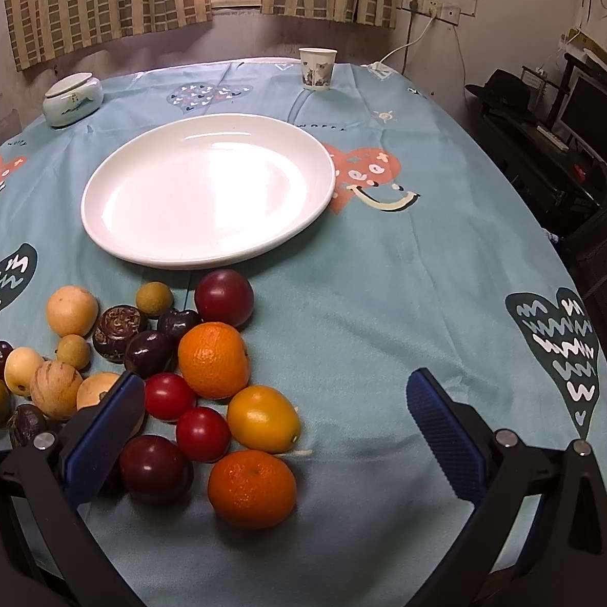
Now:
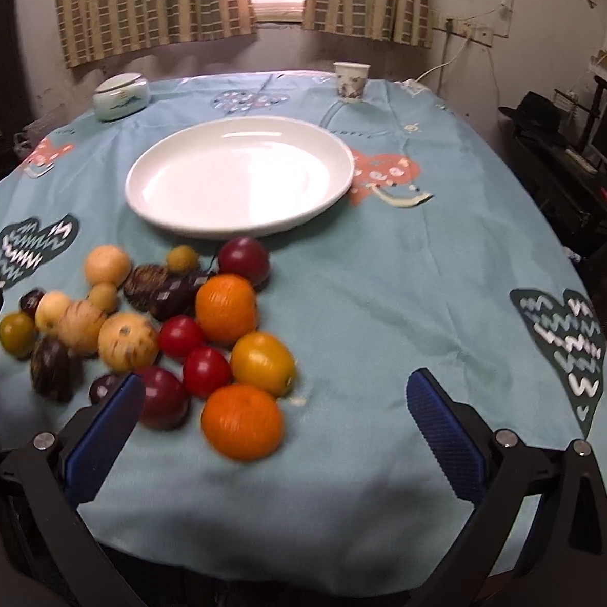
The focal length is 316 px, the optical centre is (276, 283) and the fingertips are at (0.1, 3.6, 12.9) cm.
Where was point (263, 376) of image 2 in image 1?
[266, 436]
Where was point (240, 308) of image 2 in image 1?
[231, 365]
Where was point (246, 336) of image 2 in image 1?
[241, 392]
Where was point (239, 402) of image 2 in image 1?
[247, 472]
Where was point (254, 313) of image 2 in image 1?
[246, 364]
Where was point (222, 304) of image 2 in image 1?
[210, 361]
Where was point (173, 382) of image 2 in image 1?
[168, 451]
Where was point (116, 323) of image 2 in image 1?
[93, 386]
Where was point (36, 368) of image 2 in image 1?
[16, 442]
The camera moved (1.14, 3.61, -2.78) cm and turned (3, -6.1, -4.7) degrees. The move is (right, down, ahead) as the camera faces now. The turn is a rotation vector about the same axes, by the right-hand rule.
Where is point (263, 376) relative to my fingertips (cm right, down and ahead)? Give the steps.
Match in image 1: (266, 436)
Lens distortion: too large to triangulate
Estimated depth ≈ 17.7 cm
Right of the camera ≈ -0.7 cm
Down from the camera ≈ 5.4 cm
Offset = (right, down, depth) − fingertips = (-0.7, 5.4, 17.7) − (0.1, 3.6, 12.9) = (-0.8, 1.8, 4.8) cm
Between the fingers? no
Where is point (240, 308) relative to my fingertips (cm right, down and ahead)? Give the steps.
Match in image 1: (231, 365)
Lens distortion: small
Without the rotation = (231, 365) rotated by (-3, 6.1, 4.7) degrees = (257, 379)
Disparity in y = 379 − 308 = 71 px
Pixels from centre = 379 − 283 = 96 px
Depth = (focal length × move down − pixels from centre × move ahead) ÷ disparity = (316 × 3.61 − 96 × (-2.78)) ÷ 71 = (1140.76 − (-266.88)) ÷ 71 = 1407.64 ÷ 71 = 19.8 cm
Right of the camera = (x − centre x) × depth ÷ focal length = (240 − 276) × 19.8 ÷ 316 = -2.3 cm
Down from the camera = (y − centre y) × depth ÷ focal length = (308 − 283) × 19.8 ÷ 316 = 1.6 cm
Offset = (right, down, depth) − fingertips = (-2.3, 1.6, 19.8) − (0.1, 3.6, 12.9) = (-2.4, -2.0, 6.9) cm
Between the fingers? no
